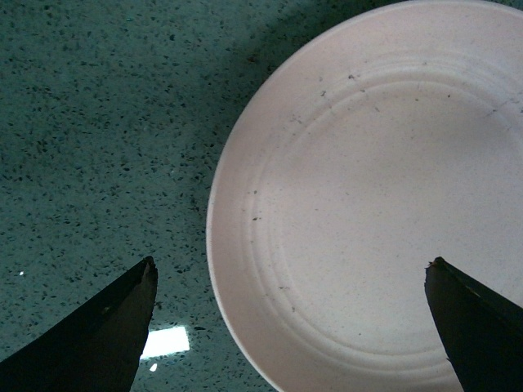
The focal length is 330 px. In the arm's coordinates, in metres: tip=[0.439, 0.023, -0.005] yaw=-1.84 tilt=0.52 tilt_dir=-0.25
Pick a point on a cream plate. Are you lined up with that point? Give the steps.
Cream plate: pixel (371, 162)
Spot straight below the gripper: (276, 239)
Gap right in the picture ~ 0.051 m
Gap up in the picture ~ 0.043 m
Picture right, in the arm's axes = (cos(yaw), sin(yaw)) = (cos(-1.84), sin(-1.84)) = (-0.266, -0.964)
Picture up, in the arm's axes = (-sin(yaw), cos(yaw)) = (0.964, -0.266)
Move = gap right * picture right + gap up * picture up = 0.051 * (-0.266, -0.964) + 0.043 * (0.964, -0.266) = (0.028, -0.061) m
Target = tip + move = (0.439, 0.023) + (0.028, -0.061) = (0.467, -0.038) m
Length of the move = sqrt(0.028**2 + (-0.061)**2) = 0.067 m
Lined up (within 0.02 m)? 0.067 >= 0.02, so no
